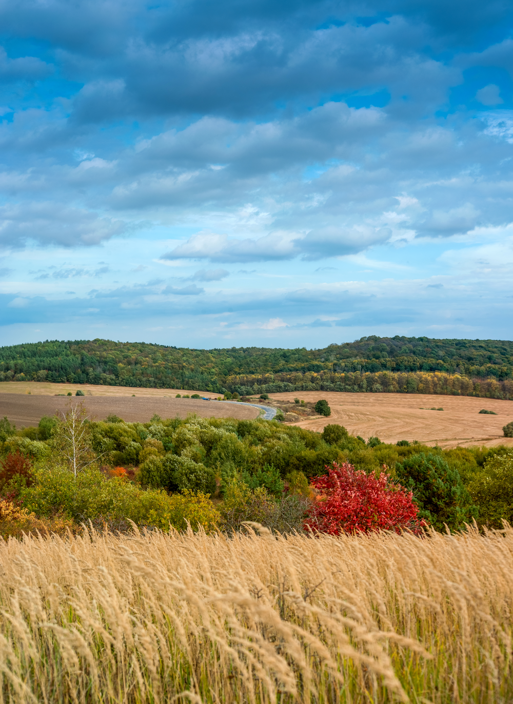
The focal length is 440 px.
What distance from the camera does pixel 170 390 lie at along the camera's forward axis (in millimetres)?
78125

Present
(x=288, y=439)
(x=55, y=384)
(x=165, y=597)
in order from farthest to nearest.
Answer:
(x=55, y=384) > (x=288, y=439) > (x=165, y=597)

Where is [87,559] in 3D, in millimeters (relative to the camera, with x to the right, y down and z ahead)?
(-2248, 2760, 5824)

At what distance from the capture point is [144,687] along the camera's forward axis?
2.92m

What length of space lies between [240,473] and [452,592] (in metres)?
26.7

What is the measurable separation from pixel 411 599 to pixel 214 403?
59.9 meters

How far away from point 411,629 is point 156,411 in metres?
54.0

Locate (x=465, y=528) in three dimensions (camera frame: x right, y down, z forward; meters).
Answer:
(7.55, 6.36, 15.81)

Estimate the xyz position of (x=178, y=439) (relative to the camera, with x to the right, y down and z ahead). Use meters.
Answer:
(-6.74, 7.54, 37.75)

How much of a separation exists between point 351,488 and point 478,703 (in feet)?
33.5

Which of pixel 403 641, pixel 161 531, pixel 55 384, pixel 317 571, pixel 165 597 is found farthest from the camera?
pixel 55 384

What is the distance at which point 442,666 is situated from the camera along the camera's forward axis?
9.34 feet

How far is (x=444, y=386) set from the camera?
76.4 m

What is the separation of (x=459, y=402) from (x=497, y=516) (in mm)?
58872

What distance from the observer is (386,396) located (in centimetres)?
7481

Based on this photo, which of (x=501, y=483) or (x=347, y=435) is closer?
(x=501, y=483)

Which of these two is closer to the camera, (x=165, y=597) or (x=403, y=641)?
(x=403, y=641)

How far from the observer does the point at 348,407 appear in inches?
2596

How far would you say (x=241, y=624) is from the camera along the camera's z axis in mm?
3447

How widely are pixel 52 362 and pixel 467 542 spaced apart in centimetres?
8110

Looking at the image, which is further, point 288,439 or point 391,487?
point 288,439

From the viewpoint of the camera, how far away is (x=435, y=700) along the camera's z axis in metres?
2.64

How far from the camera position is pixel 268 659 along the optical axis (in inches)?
65.9
